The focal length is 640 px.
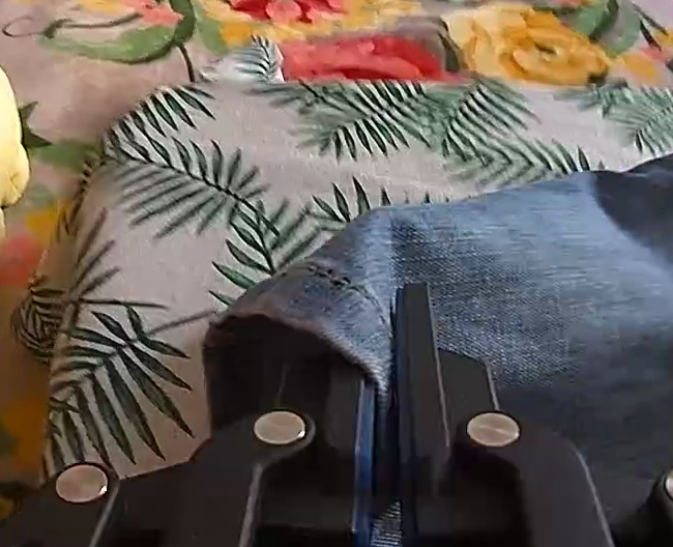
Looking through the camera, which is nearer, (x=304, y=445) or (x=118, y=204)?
(x=304, y=445)

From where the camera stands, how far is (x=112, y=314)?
0.26 meters

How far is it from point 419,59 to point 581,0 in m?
0.49

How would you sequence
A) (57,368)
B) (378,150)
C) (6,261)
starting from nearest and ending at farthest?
(57,368), (378,150), (6,261)

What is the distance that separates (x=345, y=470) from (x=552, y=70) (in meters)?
0.99

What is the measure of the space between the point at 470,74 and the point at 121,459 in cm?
84.7

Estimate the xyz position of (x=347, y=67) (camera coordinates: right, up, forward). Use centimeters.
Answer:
(1.4, 29.3, 88.6)

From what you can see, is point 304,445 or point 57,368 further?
point 57,368

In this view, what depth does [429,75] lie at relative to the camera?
35.63 inches

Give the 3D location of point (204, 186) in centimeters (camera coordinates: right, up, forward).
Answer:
(-6.6, 4.2, 31.3)

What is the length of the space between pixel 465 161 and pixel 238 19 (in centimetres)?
74.5

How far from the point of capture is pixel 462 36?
3.219 feet

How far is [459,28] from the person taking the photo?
3.273 feet

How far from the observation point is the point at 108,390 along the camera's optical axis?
232 millimetres

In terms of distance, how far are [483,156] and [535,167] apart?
1.21 inches

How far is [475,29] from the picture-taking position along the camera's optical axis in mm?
1004

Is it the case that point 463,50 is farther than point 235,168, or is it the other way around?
point 463,50

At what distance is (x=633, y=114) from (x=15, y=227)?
0.54 m

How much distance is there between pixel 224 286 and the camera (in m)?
0.27

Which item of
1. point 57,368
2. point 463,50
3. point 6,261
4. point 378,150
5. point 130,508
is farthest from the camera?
point 463,50

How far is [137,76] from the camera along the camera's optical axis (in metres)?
0.77

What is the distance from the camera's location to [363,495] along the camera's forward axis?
0.252ft

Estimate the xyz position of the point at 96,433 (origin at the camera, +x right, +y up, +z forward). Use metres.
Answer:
(-0.087, -0.061, 0.219)
